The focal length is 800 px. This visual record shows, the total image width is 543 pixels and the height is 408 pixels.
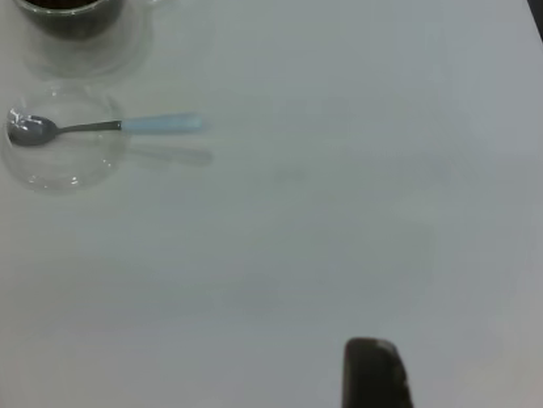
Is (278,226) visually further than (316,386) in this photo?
Yes

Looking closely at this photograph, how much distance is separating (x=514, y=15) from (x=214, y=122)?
0.821 ft

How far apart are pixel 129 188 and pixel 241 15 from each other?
6.89 inches

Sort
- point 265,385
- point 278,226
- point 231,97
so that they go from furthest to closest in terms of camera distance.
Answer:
1. point 231,97
2. point 278,226
3. point 265,385

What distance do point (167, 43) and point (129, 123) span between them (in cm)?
8.2

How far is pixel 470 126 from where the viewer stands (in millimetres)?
571

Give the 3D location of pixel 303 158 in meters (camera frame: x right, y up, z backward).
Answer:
(0.022, 0.032, -0.554)

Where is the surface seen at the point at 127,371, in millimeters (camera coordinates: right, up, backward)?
(-86, -100, -477)

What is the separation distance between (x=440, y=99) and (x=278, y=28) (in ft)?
0.44

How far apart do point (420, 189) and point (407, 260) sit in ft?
0.18

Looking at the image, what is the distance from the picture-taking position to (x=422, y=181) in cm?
54.7

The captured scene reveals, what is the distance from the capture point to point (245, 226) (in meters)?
0.53

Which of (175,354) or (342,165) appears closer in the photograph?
(175,354)

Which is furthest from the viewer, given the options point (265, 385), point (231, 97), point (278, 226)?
point (231, 97)

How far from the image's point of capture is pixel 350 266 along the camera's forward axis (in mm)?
515

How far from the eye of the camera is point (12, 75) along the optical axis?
0.58m

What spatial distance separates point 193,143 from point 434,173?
0.17 metres

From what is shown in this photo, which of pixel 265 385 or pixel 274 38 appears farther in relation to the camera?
pixel 274 38

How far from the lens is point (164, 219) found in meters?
0.53

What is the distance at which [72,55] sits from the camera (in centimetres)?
57.8

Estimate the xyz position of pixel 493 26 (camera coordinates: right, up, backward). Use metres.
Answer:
(0.170, 0.136, -0.618)

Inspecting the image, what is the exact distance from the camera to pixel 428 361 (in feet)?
1.59

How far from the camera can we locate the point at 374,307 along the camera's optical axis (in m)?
0.50
